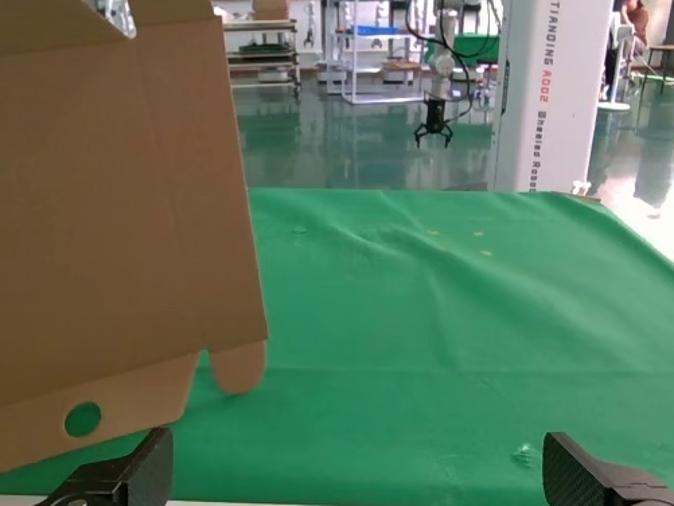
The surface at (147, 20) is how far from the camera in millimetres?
266 mm
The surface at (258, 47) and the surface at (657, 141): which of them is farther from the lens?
the surface at (258, 47)
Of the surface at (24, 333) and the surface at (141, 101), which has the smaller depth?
the surface at (141, 101)
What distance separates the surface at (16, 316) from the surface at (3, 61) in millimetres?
150 mm
